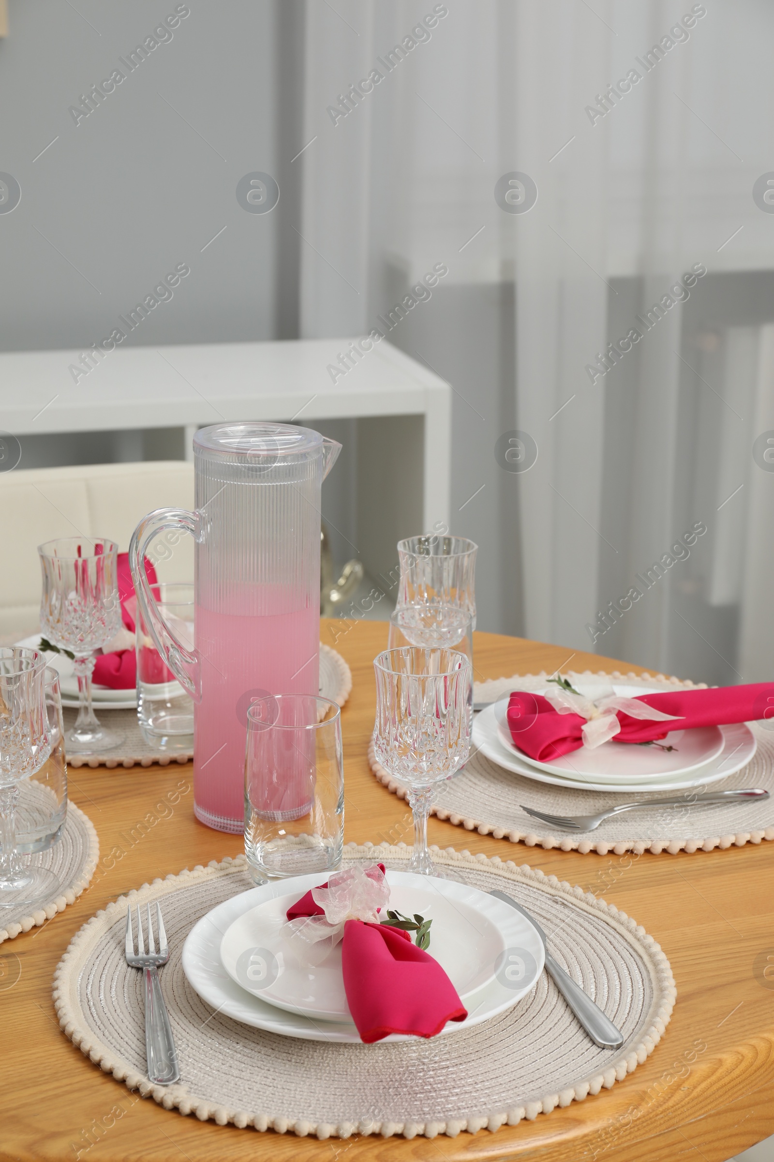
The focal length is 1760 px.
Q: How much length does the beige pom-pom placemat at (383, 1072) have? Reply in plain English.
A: 38.7 cm.
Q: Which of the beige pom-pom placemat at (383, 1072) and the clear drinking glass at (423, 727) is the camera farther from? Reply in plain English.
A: The more distant is the clear drinking glass.
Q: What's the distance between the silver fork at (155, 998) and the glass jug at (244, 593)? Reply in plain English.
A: I'd say 35.0 cm.
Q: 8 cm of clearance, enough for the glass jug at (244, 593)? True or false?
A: False
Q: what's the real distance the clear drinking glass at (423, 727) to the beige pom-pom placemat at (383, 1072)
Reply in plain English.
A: roughly 27.6 cm
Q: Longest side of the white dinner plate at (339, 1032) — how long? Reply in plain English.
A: It's 23.0 cm long.
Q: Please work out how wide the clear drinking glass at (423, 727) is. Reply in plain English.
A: About 7.0 cm, judging by the image.
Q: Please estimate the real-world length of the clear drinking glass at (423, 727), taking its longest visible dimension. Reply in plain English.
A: Probably 16.5 cm.
